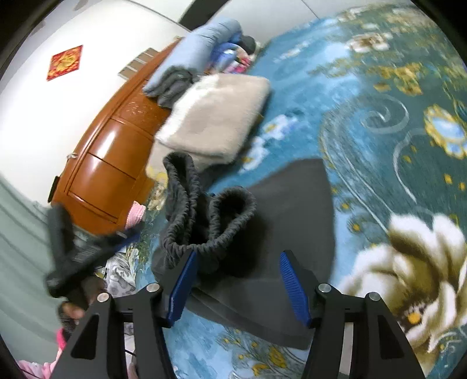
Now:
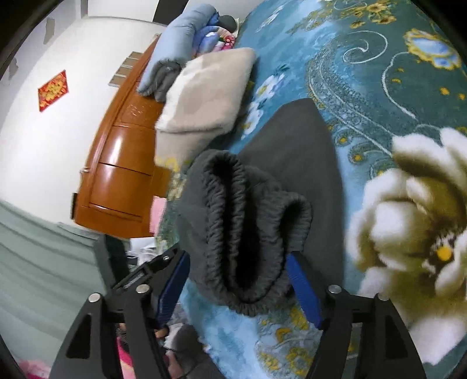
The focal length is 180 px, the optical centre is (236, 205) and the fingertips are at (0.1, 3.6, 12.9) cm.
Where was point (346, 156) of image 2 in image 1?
[345, 223]
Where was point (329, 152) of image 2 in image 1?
[330, 215]
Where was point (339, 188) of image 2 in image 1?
[333, 252]
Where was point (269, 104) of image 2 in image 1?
[275, 146]
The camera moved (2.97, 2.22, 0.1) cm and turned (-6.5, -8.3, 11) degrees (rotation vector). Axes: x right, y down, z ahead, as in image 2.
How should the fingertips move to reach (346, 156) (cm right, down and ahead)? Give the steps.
Match in image 1: (345, 223)
Lens distortion: noticeable, but triangulation still works here
Corrected for the turn = (345, 223) rotated by (6.5, 8.3, -11) degrees = (384, 177)
Parallax in x = 384 - 346 = 38 px
Pixels from centre = 384 - 236 = 148 px
Depth = (focal length × move right - pixels from centre × move ahead) / parallax = (180 × 2.97 - 148 × 0.1) / 38 = (534.6 - 14.8) / 38 = 519.8 / 38 = 13.7 cm
Right of the camera ≈ 10.0 cm
Down from the camera ≈ -4.5 cm
Offset = (right, down, depth) - fingertips = (10.0, -4.5, 13.7) - (0.1, 3.6, 12.9) = (9.9, -8.1, 0.8) cm
Is that point where the fingertips would close? no
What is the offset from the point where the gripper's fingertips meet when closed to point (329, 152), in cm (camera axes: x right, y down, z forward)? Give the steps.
Match in image 1: (330, 215)
Lens distortion: noticeable, but triangulation still works here
Corrected for the turn = (330, 215) rotated by (6.5, 8.3, -11) degrees = (365, 172)
Parallax in x = 365 - 329 = 36 px
Pixels from centre = 365 - 236 = 129 px
Depth = (focal length × move right - pixels from centre × move ahead) / parallax = (180 × 2.97 - 129 × 0.1) / 36 = (534.6 - 12.9) / 36 = 521.7 / 36 = 14.5 cm
Right of the camera ≈ 8.6 cm
Down from the camera ≈ -5.0 cm
Offset = (right, down, depth) - fingertips = (8.6, -5.0, 14.5) - (0.1, 3.6, 12.9) = (8.5, -8.6, 1.6) cm
Is that point where the fingertips would close? no
